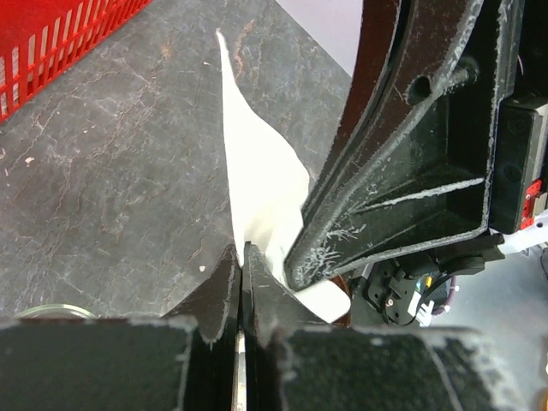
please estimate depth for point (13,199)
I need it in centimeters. 32.4 centimeters
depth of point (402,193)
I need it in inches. 5.6 inches
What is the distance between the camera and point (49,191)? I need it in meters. 0.342 meters
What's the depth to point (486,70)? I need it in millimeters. 121 millimeters
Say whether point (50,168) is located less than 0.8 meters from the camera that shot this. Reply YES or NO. YES
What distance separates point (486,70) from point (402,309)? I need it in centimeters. 44.2 centimeters
